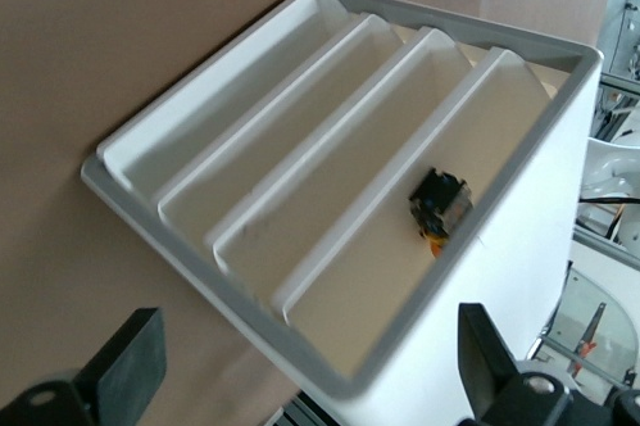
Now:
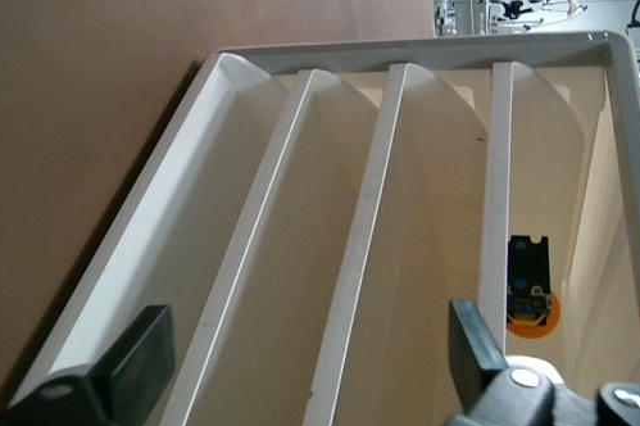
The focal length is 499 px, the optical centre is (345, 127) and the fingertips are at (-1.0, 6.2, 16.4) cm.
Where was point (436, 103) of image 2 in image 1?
[448, 66]
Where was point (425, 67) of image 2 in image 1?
[449, 36]
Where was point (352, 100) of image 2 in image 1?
[393, 47]
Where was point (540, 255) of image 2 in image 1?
[452, 191]
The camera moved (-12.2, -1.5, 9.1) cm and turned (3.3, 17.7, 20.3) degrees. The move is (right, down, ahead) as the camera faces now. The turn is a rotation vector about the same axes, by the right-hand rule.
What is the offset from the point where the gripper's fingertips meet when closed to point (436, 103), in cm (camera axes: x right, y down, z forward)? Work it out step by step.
Same point in image 1: (448, 66)
Lens distortion: small
Without the rotation = (448, 66) rotated by (-3.3, -17.7, -20.3) degrees = (273, 91)
Parallax in x = 273 - 436 = -163 px
Pixels from centre = 273 - 345 = -72 px
Depth = (focal length × move right - pixels from centre × move ahead) / parallax = (499 × (-12.2) - (-72) × 9.1) / (-163) = (-6087.8 - (-655.2)) / (-163) = -5432.6 / (-163) = 33.3 cm
Right of the camera = (x - centre x) × depth / focal length = (436 - 345) × 33.3 / 499 = 6.1 cm
Down from the camera = (y - centre y) × depth / focal length = (103 - 127) × 33.3 / 499 = -1.6 cm
From the fingertips = (right, down, depth) - fingertips = (6.1, -1.6, 33.3) - (-1.0, 6.2, 16.4) = (7.1, -7.8, 16.9) cm
Would the fingertips close on that exact spot? no
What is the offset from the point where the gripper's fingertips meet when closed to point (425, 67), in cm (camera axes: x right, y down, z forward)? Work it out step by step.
Same point in image 1: (449, 36)
Lens distortion: small
Without the rotation = (449, 36) rotated by (-3.3, -17.7, -20.3) degrees = (264, 63)
Parallax in x = 264 - 425 = -161 px
Pixels from centre = 264 - 345 = -81 px
Depth = (focal length × move right - pixels from centre × move ahead) / parallax = (499 × (-12.2) - (-81) × 9.1) / (-161) = (-6087.8 - (-737.1)) / (-161) = -5350.7 / (-161) = 33.2 cm
Right of the camera = (x - centre x) × depth / focal length = (425 - 345) × 33.2 / 499 = 5.3 cm
Down from the camera = (y - centre y) × depth / focal length = (67 - 127) × 33.2 / 499 = -4.0 cm
From the fingertips = (right, down, depth) - fingertips = (5.3, -4.0, 33.2) - (-1.0, 6.2, 16.4) = (6.3, -10.2, 16.8) cm
Would the fingertips close on that exact spot? no
